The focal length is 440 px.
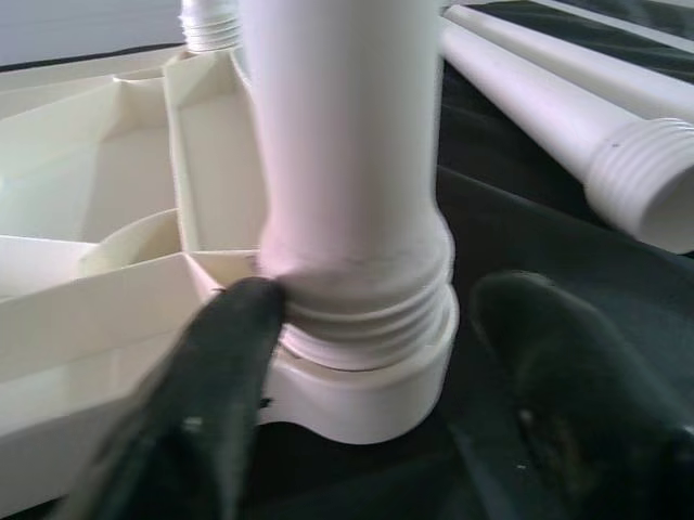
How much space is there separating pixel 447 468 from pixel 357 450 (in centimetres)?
2.4

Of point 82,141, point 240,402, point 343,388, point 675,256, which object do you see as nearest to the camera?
point 240,402

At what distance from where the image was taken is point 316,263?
0.087 m

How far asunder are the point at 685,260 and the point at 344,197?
6.40 inches

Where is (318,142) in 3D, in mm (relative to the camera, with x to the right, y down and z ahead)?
(-4, -18, 71)

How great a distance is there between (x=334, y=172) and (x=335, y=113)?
1.0 centimetres

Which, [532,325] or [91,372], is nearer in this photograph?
[532,325]

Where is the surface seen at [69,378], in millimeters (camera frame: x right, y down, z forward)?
(-80, 36, 127)

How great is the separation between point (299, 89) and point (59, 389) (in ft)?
0.369

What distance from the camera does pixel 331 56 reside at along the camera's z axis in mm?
62

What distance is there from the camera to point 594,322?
72 mm

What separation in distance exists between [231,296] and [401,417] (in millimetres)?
59

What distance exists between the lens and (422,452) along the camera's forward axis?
4.63 inches

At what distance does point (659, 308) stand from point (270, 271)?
0.456 ft

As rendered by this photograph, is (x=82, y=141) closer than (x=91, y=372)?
No

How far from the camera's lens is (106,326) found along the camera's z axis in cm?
13.1

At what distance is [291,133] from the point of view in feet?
0.236

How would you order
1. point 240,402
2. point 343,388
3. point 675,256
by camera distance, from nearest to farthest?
point 240,402 < point 343,388 < point 675,256

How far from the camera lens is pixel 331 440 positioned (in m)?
0.119

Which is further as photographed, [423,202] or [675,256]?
[675,256]

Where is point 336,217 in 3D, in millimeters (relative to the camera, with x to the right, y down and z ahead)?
(-2, -6, 79)

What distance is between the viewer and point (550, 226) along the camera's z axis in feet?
0.623

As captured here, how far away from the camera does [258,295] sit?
3.29 inches
